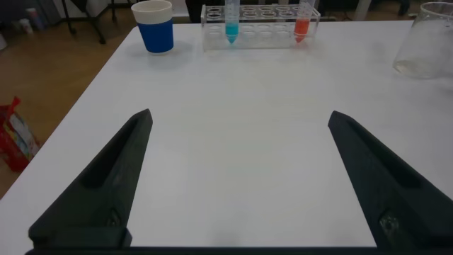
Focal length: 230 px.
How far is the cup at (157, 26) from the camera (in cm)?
44.6
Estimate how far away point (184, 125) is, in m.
0.33
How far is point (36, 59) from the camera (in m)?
2.03
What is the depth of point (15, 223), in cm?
22.8
